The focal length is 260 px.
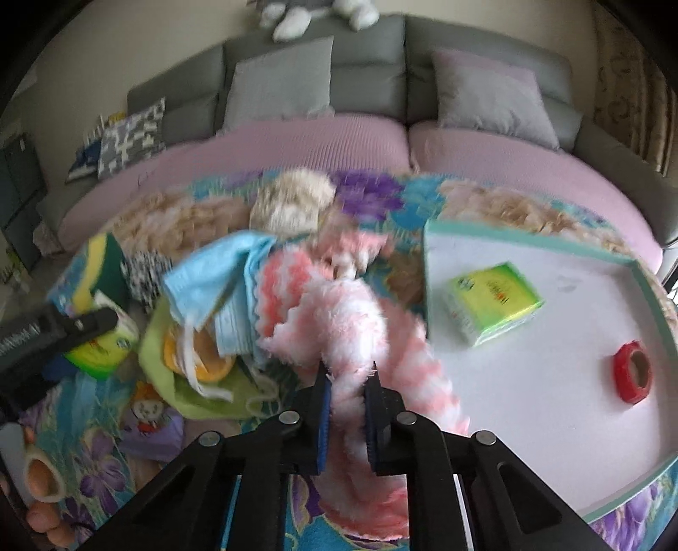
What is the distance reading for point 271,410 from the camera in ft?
0.48

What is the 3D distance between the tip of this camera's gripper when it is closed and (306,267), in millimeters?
62

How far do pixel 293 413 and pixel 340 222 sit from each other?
21.8 cm

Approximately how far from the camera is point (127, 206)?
1.288 feet

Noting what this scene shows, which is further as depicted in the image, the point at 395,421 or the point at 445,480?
the point at 395,421

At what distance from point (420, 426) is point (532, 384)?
122 millimetres

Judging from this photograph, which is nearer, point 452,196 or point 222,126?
point 452,196

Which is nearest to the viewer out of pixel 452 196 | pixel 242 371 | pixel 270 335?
pixel 270 335

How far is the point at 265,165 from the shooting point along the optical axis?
41.8 centimetres

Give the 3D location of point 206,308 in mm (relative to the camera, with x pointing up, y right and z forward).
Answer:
(-5, -83, 143)

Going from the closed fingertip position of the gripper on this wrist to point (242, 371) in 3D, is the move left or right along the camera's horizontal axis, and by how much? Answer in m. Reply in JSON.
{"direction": "left", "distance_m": 0.069}

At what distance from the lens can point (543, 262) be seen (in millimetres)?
198

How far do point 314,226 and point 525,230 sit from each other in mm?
242

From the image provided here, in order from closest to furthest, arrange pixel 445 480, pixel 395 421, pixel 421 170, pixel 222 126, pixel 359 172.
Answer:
pixel 445 480 < pixel 395 421 < pixel 359 172 < pixel 421 170 < pixel 222 126

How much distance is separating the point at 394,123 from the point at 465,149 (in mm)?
365

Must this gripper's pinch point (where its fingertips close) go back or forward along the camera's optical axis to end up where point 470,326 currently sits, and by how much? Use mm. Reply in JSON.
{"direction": "forward", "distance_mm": 23}

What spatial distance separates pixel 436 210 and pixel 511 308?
0.16m

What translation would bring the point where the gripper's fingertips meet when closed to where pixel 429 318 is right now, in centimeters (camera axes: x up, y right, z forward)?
(2.3, 5.8, 4.5)

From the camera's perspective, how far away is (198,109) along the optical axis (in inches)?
31.31

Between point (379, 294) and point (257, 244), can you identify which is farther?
point (379, 294)

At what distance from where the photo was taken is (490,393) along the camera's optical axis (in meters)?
0.14

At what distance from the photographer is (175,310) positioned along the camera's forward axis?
0.14m

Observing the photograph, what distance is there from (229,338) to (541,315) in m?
0.23

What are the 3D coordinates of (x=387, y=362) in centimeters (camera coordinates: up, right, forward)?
(-2.8, 2.0, 11.5)

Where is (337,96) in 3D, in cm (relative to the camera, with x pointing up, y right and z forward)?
(69.8, -2.1, 69.7)

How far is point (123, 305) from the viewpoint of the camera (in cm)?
18.8

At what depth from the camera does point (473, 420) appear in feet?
0.42
